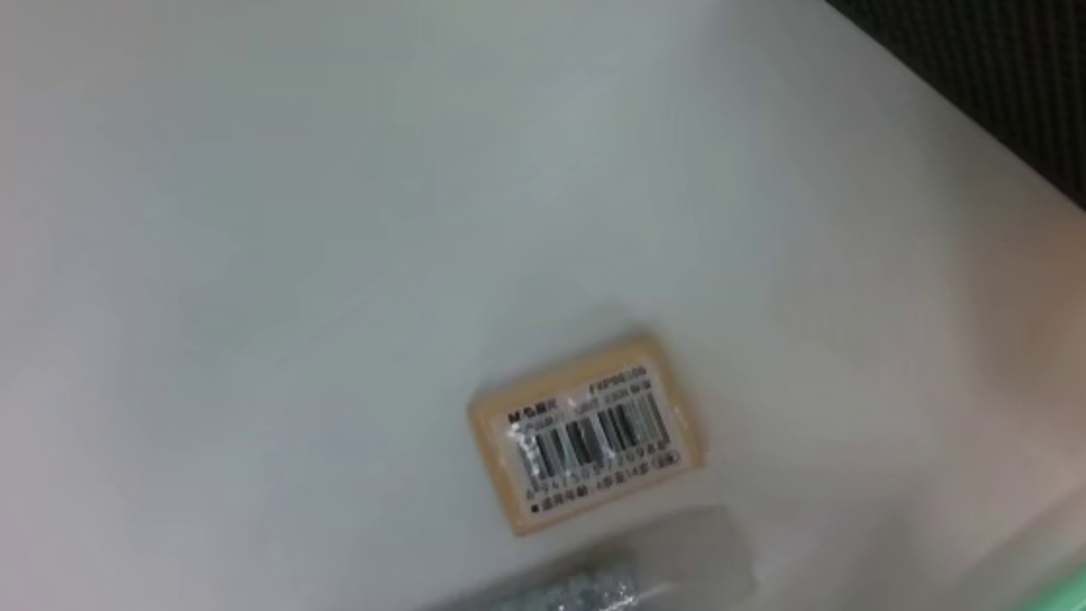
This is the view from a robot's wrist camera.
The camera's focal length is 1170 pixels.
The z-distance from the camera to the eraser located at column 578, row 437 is 17.9 cm.
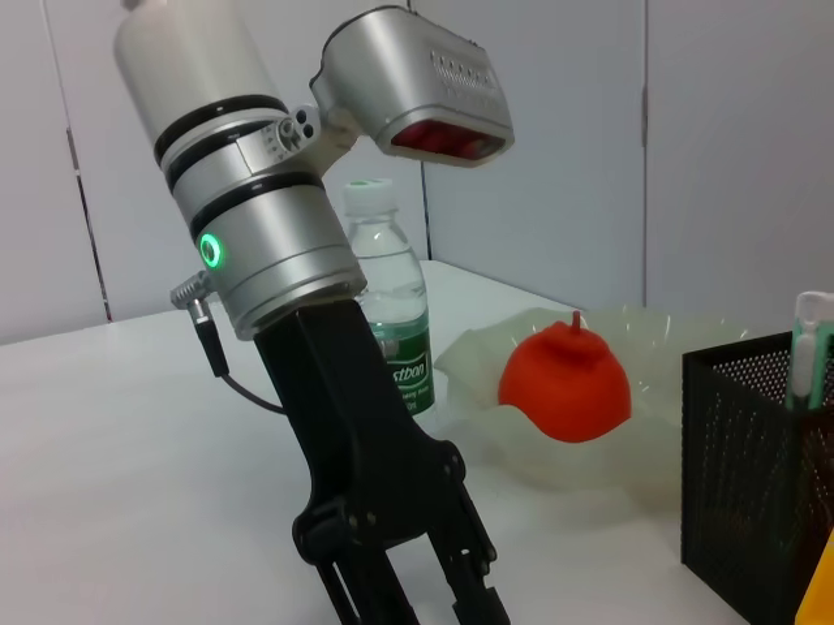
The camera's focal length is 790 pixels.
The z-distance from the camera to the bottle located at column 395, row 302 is 48.9 cm.
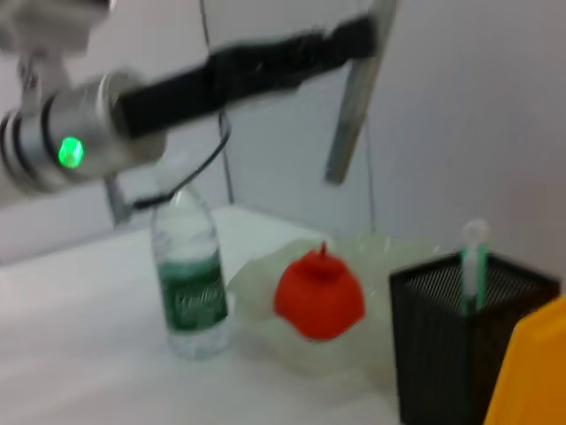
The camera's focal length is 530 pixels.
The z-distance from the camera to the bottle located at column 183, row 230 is 46.7 cm.
